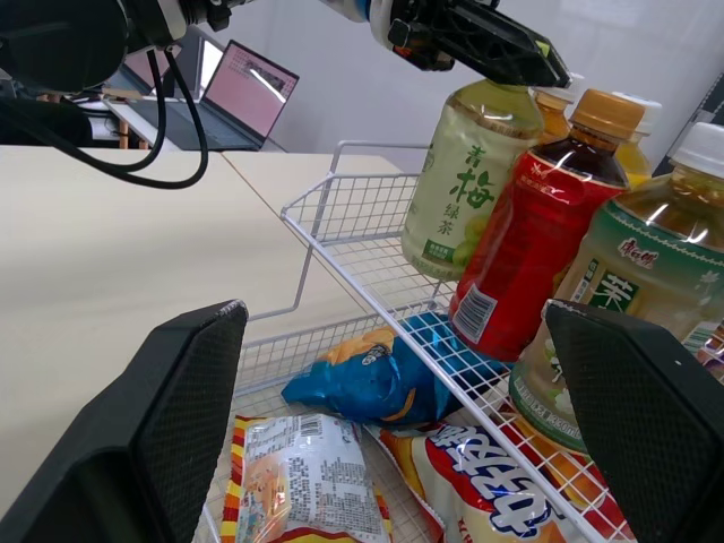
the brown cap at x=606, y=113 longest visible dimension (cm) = 2.8
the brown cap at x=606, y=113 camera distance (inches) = 8.0
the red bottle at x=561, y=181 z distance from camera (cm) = 20.8
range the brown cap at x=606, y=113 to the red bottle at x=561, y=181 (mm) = 37
